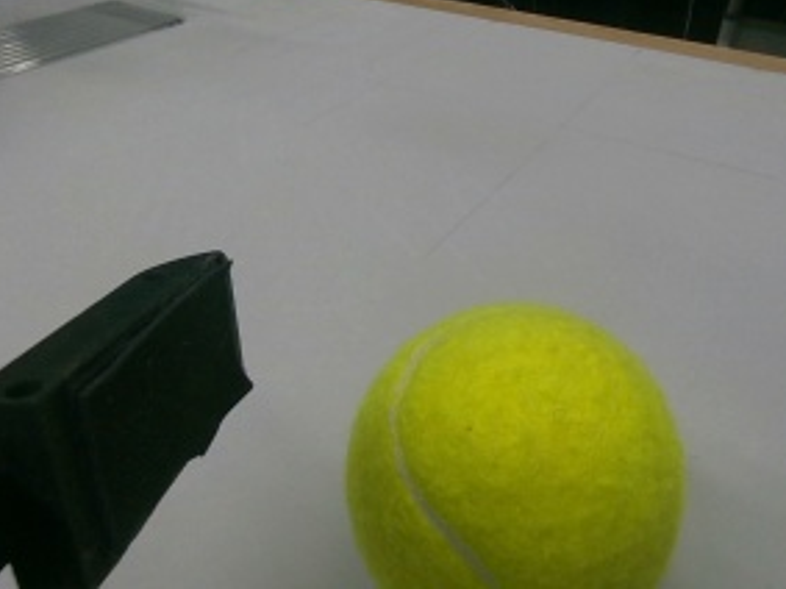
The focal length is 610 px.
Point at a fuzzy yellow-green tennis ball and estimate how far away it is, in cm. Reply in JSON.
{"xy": [517, 454], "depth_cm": 9.2}
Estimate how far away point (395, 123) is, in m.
0.326
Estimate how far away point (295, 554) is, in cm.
14.1
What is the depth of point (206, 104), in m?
0.340
